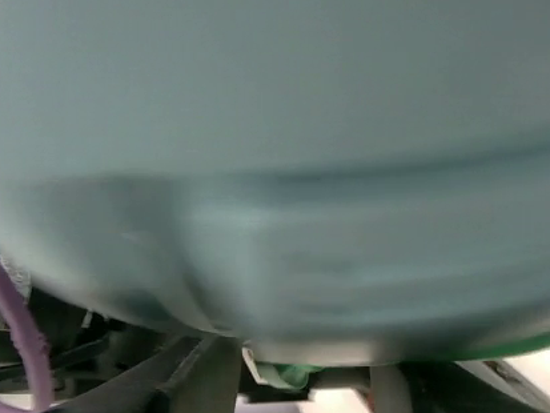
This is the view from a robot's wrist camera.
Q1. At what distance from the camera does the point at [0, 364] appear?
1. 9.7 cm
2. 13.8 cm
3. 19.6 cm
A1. 3

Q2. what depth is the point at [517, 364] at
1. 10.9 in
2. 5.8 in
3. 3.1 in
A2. 1

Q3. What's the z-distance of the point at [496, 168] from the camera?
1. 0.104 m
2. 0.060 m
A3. 2

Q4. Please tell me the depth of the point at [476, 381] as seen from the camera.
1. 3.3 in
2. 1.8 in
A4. 1

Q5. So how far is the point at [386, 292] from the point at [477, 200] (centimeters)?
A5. 2.1 cm

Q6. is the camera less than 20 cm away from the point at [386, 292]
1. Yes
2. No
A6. 1

